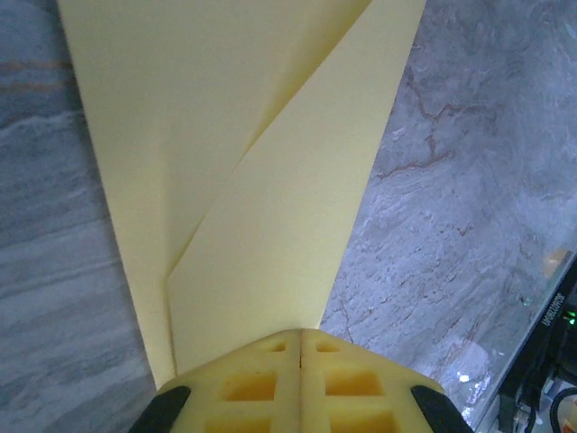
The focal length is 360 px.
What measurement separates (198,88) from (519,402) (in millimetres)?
323

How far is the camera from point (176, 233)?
0.212 feet

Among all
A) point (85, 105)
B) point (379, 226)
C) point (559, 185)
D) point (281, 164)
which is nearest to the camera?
point (85, 105)

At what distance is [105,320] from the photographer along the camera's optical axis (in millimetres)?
61

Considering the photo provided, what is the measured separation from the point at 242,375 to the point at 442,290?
10.9 centimetres

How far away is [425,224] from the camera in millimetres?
129

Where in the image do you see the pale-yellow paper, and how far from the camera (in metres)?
(261,180), 0.074 metres

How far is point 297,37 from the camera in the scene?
73 millimetres

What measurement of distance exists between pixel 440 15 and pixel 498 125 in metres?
0.068

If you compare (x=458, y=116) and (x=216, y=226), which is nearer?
(x=216, y=226)

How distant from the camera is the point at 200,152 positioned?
0.211 ft

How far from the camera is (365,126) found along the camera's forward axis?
0.094m

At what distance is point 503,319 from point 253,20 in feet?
0.778

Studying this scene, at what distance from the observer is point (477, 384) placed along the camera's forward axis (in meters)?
0.216

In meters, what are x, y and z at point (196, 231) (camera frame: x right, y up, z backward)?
(-0.018, -0.003, -0.067)

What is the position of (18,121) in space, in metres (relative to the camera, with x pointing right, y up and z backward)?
(-0.037, 0.013, -0.048)

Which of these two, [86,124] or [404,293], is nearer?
[86,124]

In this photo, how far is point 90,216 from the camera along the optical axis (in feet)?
0.183
